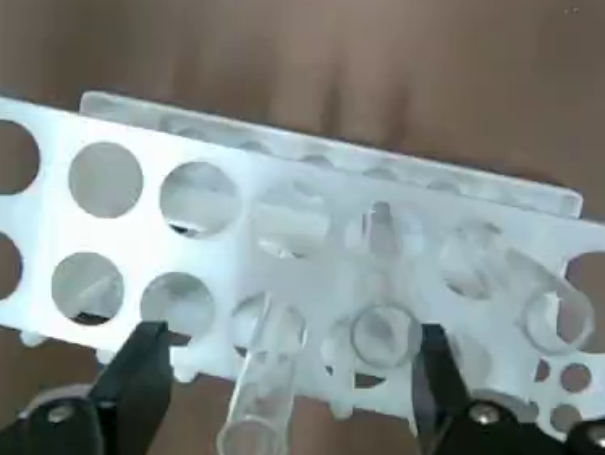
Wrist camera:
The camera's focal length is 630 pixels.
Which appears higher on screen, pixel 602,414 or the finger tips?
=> the finger tips
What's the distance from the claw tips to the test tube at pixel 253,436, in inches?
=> 0.9 in
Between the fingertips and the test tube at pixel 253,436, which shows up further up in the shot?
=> the fingertips
